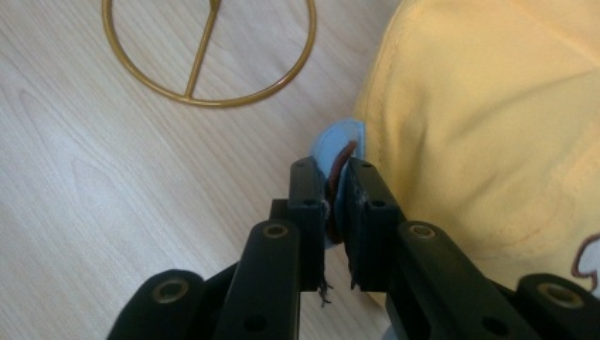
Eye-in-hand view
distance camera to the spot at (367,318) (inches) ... 9
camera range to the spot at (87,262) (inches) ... 8
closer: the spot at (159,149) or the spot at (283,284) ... spot at (283,284)
